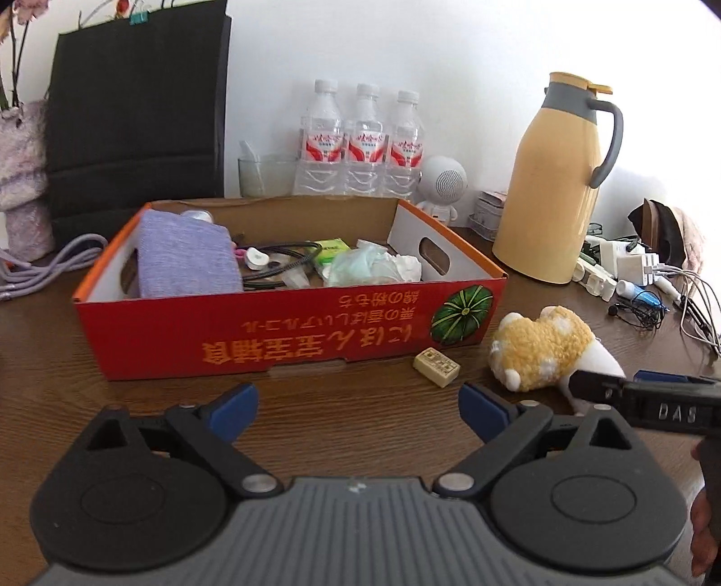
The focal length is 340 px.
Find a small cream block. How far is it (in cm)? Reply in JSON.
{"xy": [435, 368], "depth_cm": 25.0}
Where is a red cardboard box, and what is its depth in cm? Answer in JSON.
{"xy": [288, 333], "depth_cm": 22.3}
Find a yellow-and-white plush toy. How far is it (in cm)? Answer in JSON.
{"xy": [540, 352], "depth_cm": 22.2}
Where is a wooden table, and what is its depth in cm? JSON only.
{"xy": [360, 424], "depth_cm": 21.0}
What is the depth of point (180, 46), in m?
0.261
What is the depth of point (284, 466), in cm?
17.5
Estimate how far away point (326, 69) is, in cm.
41.6
